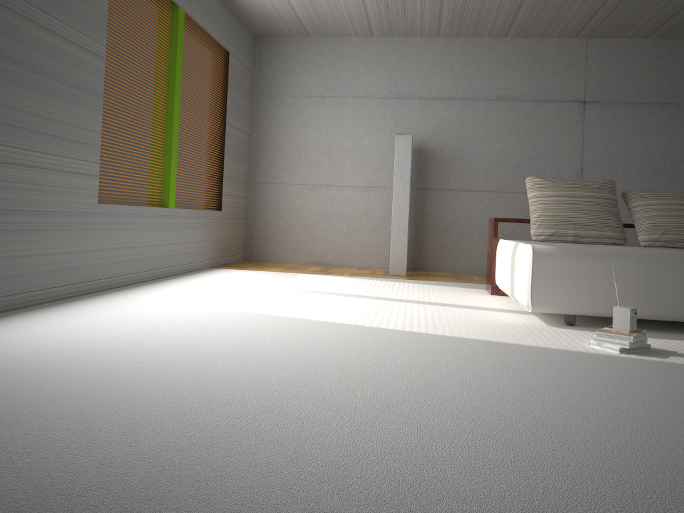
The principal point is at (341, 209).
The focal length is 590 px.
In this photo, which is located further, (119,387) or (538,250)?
(538,250)

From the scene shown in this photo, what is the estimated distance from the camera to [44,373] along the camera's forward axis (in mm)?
2218

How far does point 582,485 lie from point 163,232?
15.3ft

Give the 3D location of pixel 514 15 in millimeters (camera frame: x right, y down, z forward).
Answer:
(2048, -2295, 7002)

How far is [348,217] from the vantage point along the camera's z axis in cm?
804

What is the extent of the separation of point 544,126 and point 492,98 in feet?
2.50

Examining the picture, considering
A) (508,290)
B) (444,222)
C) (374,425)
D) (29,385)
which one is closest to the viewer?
(374,425)

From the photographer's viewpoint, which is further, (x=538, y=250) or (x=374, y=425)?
(x=538, y=250)

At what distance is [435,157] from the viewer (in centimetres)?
791

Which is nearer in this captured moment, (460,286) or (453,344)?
(453,344)

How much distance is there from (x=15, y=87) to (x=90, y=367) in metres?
1.95

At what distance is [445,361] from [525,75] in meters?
5.95

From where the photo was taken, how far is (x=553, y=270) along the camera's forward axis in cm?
384

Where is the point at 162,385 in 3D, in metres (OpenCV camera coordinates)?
(-0.65, 0.64, 2.14)

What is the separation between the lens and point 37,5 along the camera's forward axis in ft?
11.8

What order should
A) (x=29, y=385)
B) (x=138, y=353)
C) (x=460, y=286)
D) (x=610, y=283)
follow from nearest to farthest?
(x=29, y=385)
(x=138, y=353)
(x=610, y=283)
(x=460, y=286)

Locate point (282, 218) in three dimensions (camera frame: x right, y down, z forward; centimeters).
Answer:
(-82, 13, 815)

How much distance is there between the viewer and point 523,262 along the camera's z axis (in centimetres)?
403

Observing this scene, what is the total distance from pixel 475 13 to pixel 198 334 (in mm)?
5440

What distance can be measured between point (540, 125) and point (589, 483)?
22.4 feet

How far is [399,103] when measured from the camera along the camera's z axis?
7983 mm

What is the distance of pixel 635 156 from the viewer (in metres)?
7.59

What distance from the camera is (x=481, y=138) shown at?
7.84m
